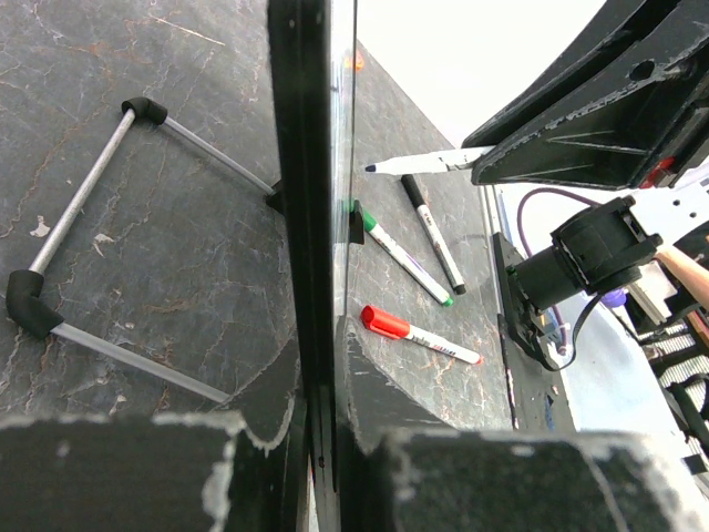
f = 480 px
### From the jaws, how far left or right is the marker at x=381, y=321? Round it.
Right 4 cm

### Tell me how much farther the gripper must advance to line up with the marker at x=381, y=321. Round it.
10 cm

